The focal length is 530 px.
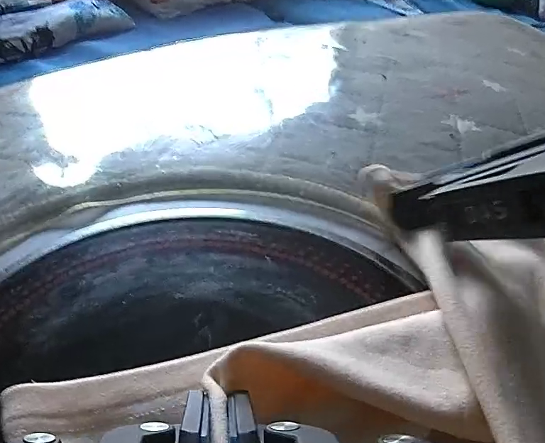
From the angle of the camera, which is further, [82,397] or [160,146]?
[160,146]

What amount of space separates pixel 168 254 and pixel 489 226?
14.0 centimetres

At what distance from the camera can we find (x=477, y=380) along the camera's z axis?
0.545 feet

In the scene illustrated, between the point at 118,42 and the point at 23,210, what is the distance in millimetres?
1293

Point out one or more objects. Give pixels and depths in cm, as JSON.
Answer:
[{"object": "cream cloth", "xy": [534, 359], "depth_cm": 17.9}]

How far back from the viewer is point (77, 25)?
1.399 metres

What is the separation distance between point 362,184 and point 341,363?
0.148 m

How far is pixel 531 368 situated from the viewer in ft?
0.578

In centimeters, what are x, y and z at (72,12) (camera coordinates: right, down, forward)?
(-57.8, -64.0, 140.7)

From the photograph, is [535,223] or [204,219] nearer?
[535,223]

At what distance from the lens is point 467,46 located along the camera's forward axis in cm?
50.1

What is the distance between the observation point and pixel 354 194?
0.279 meters

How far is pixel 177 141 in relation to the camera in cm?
31.6

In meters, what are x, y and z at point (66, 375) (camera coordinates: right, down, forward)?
(-0.077, 0.057, 0.181)

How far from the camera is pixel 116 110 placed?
34.9 cm

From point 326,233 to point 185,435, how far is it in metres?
0.162

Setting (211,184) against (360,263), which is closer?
(360,263)

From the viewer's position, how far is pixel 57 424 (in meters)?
0.157
